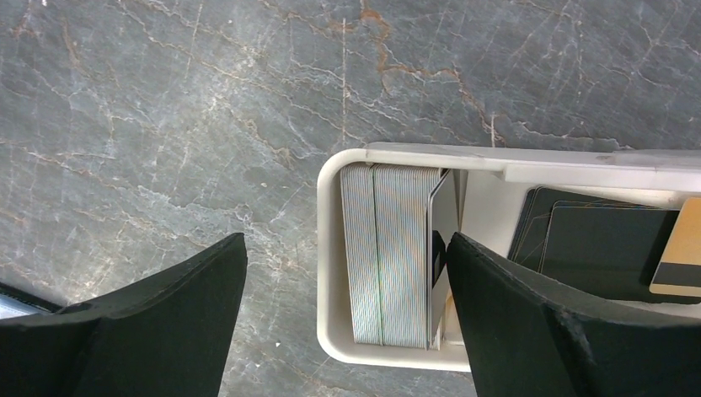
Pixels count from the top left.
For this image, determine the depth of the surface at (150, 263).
Approx. 231 millimetres.
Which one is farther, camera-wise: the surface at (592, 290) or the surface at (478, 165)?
The surface at (592, 290).
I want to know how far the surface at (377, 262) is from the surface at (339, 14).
Approx. 122 millimetres.
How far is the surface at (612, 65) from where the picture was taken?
Approx. 176 millimetres.
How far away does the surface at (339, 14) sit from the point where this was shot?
Approx. 180 millimetres.
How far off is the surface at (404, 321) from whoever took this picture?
Approx. 161 millimetres.
